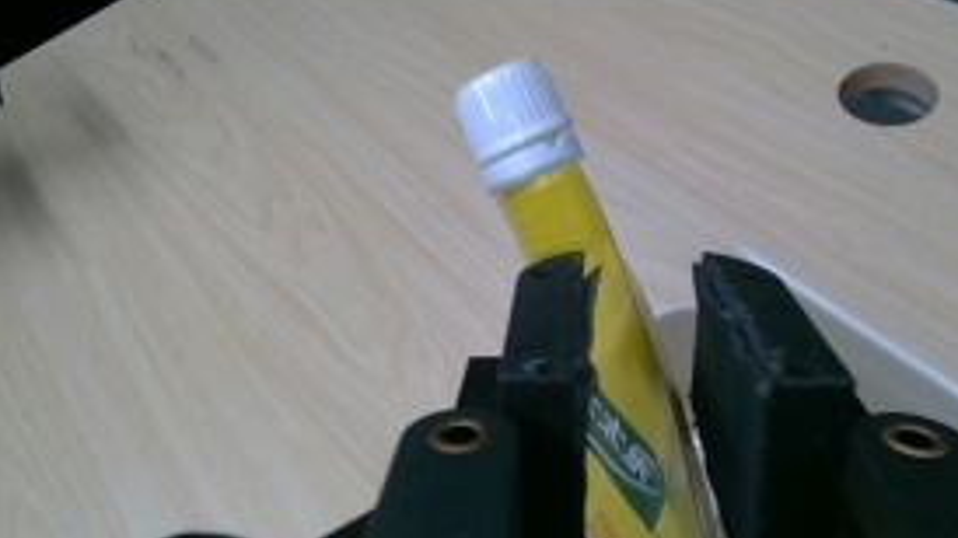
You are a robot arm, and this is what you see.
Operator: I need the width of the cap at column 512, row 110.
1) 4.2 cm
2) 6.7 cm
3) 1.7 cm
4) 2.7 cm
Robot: 3)
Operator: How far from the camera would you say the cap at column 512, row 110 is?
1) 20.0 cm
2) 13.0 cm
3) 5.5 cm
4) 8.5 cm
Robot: 2)
